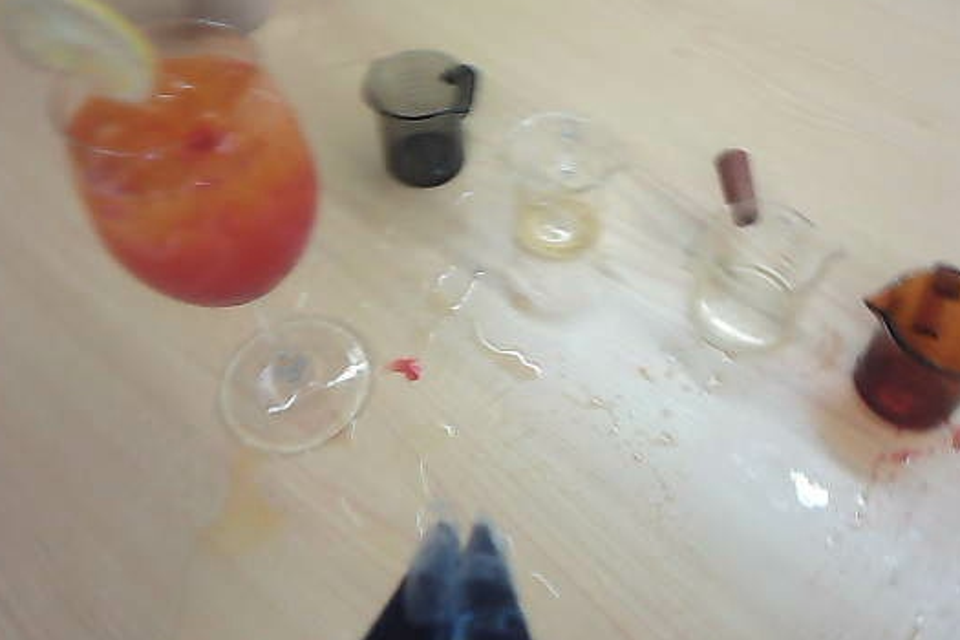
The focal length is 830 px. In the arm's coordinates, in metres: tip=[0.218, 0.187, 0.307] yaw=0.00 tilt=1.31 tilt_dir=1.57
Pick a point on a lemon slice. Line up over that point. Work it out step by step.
Lemon slice: at (59, 28)
Spot straight below the gripper: below the picture
Offset right in the picture ≈ -0.148 m
Offset up in the picture ≈ 0.185 m
Picture right, in the arm's axes = (cos(yaw), sin(yaw)) = (cos(0.00), sin(0.00)) = (1.000, 0.000)
Picture up, in the arm's axes = (-sin(yaw), cos(yaw)) = (0.000, 1.000)
Move = offset right × picture right + offset up × picture up = -0.148 × (1.000, 0.000) + 0.185 × (0.000, 1.000) = (-0.148, 0.185) m
Target = tip + move = (0.218, 0.187) + (-0.148, 0.185) = (0.070, 0.372) m
Distance to move = √((-0.148)² + 0.185²) = 0.237 m
Already lined up (within 0.02 m)? 0.237 ≥ 0.02, so no
